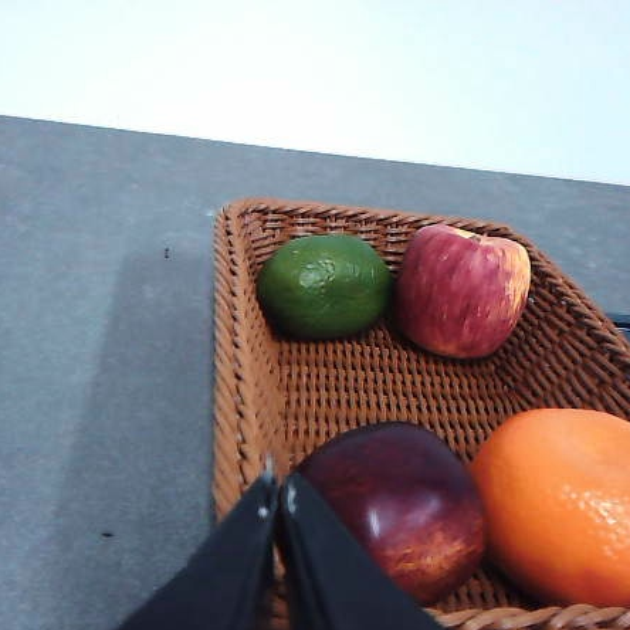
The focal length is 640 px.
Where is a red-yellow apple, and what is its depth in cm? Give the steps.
Position in the image: (463, 283)
Edges: (397, 279), (523, 308)
Size in pixels = √((523 − 397)² + (308 − 279)²) = 129 px
Physical size ≈ 6.8 cm
Distance = focal length × physical size / size in pixels = 640 × 6.8 / 129 = 33.7 cm
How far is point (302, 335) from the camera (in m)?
0.354
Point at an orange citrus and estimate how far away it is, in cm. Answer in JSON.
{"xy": [593, 507], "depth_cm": 20.9}
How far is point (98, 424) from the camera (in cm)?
30.6
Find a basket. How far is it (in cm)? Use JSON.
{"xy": [287, 393], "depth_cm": 32.6}
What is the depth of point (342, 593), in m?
0.083
